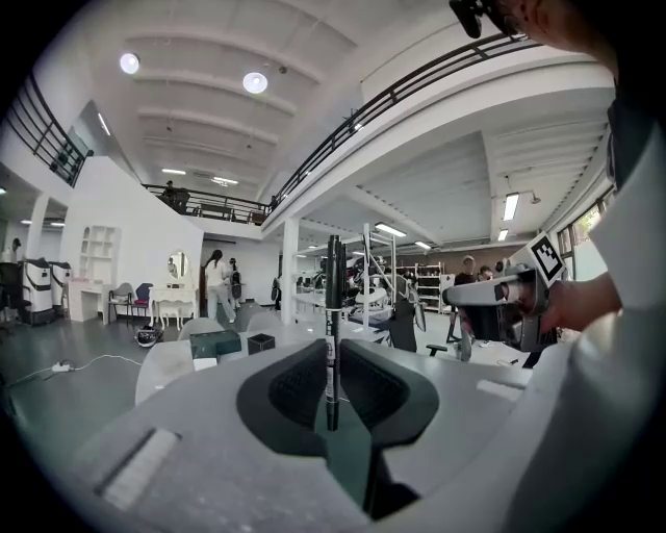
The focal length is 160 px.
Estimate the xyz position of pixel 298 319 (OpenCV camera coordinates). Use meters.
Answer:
(-0.710, 1.149, 3.115)

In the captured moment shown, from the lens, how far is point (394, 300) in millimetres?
2028

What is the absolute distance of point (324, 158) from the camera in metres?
2.838

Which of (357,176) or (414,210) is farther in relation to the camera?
(414,210)

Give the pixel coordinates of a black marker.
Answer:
(333,301)

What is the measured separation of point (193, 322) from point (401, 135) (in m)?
2.553

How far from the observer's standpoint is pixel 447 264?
5.541m

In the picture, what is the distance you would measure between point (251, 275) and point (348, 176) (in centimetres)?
578.8

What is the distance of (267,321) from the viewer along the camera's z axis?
1335 millimetres

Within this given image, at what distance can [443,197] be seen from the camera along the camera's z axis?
8.821ft

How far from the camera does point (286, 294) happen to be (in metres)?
3.289

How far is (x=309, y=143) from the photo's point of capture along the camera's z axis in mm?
4213

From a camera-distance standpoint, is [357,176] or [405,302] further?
[357,176]

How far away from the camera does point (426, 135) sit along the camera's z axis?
1.152 m

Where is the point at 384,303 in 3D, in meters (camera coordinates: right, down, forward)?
(0.665, 0.506, 1.911)

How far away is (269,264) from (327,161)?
5481 mm

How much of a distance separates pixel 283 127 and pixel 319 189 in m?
4.968

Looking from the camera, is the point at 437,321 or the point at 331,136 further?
the point at 437,321
